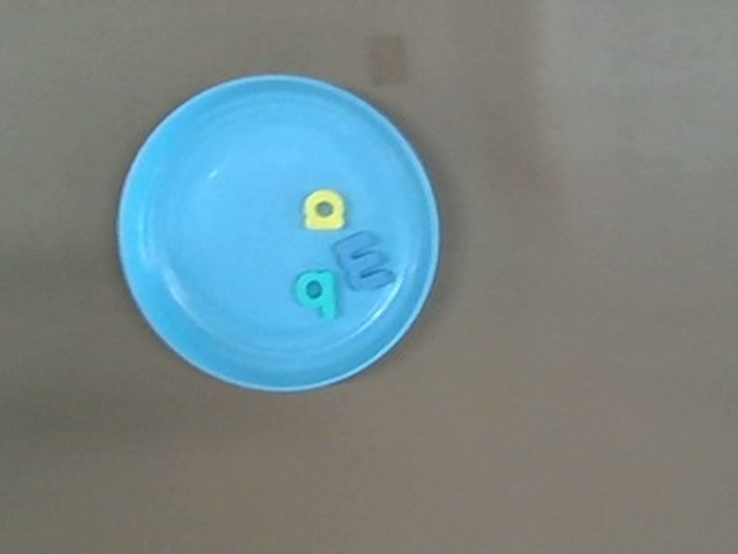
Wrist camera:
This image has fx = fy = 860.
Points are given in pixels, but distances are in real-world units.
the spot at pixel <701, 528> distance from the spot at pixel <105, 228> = 18 in
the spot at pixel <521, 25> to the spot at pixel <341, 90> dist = 5 in
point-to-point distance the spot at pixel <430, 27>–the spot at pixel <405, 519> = 13 in
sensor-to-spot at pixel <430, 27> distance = 21 in
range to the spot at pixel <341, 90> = 21 in
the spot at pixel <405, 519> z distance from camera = 24 in
